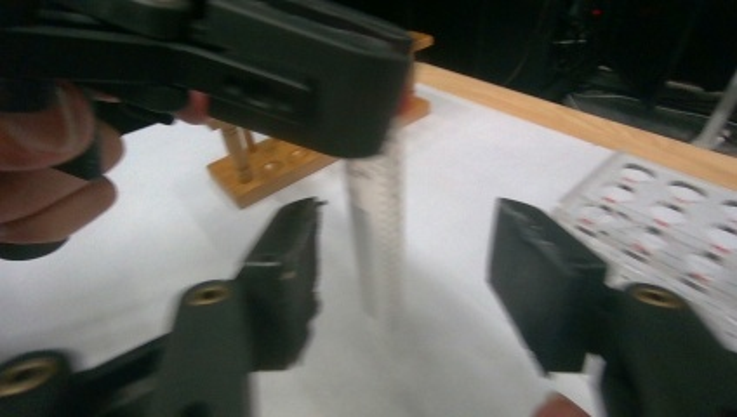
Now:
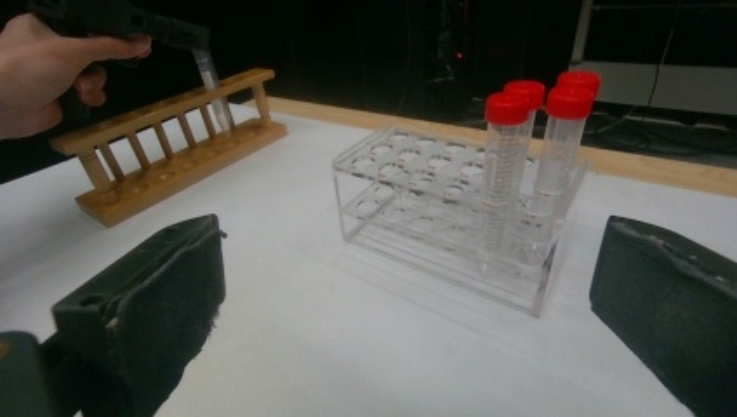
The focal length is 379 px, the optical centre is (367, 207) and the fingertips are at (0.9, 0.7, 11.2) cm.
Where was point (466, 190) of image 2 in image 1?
out of view
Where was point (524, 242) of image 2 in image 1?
out of view
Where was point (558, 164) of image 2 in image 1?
out of view
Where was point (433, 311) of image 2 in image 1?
out of view
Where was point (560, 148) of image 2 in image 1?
out of view
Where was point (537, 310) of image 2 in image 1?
out of view
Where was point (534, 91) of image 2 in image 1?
out of view
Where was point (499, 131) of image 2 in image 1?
out of view
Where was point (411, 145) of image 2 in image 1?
[665, 194]
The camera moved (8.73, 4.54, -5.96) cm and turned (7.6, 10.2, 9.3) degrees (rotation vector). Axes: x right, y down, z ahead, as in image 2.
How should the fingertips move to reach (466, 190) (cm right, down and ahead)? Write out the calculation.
In image 1: out of view, so can't triangulate
Depth by eye: about 23.2 cm
Right of the camera = (x - centre x) * depth / focal length = (466 - 367) * 23.2 / 379 = 6.1 cm
Down from the camera = (y - centre y) * depth / focal length = (190 - 207) * 23.2 / 379 = -1.0 cm
Offset = (right, down, depth) - fingertips = (6.1, -1.0, 23.2) - (0.9, 0.7, 11.2) = (5.2, -1.7, 12.0) cm
Between the fingers? no
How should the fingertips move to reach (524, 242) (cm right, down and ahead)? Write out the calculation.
In image 1: out of view, so can't triangulate
Depth by eye: about 21.0 cm
Right of the camera = (x - centre x) * depth / focal length = (524 - 367) * 21.0 / 379 = 8.7 cm
Down from the camera = (y - centre y) * depth / focal length = (242 - 207) * 21.0 / 379 = 1.9 cm
Offset = (right, down, depth) - fingertips = (8.7, 1.9, 21.0) - (0.9, 0.7, 11.2) = (7.8, 1.2, 9.8) cm
Between the fingers? no
